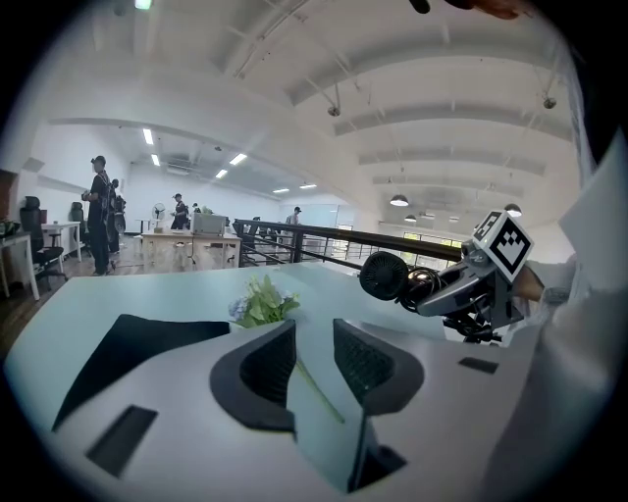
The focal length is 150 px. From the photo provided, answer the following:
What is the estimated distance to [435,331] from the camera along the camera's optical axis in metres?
0.32

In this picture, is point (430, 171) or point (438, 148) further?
point (430, 171)

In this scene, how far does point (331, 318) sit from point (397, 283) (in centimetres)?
23.1

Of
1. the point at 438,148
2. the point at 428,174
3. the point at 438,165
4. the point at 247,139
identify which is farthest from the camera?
the point at 428,174

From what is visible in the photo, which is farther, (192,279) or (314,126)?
(314,126)

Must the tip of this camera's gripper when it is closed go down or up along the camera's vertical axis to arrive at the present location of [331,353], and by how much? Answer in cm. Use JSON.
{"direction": "down", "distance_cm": 14.2}

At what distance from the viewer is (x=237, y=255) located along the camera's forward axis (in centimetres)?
186.7

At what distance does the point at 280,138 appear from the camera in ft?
7.80

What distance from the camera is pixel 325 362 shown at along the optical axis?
222 millimetres

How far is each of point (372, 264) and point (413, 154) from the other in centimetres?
497.9

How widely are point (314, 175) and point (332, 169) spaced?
782 mm

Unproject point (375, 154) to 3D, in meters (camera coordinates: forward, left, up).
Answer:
(3.875, -1.835, 2.929)

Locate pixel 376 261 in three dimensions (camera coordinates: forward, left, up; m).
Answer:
(0.214, -0.092, -0.017)

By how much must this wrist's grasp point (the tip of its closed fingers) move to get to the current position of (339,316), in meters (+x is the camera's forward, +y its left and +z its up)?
(0.273, -0.058, -0.128)

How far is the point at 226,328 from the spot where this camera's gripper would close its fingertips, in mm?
252

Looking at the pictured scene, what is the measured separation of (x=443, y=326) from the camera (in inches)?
13.46

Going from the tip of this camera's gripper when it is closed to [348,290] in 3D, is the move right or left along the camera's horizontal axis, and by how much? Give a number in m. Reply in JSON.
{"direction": "right", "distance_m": 0.131}

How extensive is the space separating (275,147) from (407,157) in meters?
3.68

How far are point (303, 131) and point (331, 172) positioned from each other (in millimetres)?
1245

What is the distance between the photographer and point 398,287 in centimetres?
19.4

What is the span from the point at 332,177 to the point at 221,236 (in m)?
3.11

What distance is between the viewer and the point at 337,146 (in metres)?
3.64

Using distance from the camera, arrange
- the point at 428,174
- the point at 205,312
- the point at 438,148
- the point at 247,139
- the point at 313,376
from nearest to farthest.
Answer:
the point at 313,376
the point at 205,312
the point at 247,139
the point at 438,148
the point at 428,174

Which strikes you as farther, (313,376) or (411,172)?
(411,172)

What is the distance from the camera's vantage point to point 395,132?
282.4cm

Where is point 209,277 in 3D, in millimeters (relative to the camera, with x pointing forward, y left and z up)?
(470, 385, -102)

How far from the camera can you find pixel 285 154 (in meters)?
2.54
